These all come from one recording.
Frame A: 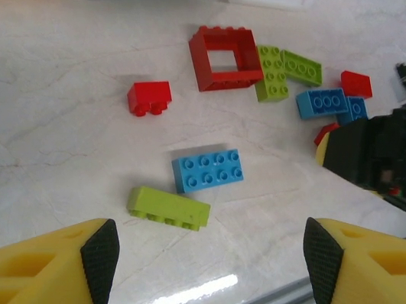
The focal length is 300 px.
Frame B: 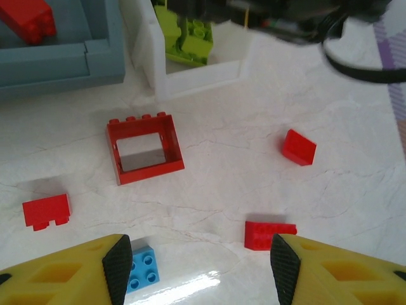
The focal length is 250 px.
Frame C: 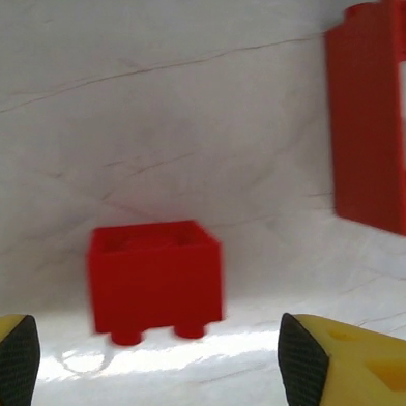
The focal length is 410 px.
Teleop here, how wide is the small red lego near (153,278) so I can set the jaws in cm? 3.1 centimetres.
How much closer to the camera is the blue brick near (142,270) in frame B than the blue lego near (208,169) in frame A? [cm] 4.7 centimetres.
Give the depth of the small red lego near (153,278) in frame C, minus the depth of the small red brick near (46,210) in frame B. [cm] -10.6 centimetres.
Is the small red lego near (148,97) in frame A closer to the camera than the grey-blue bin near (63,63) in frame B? Nope.
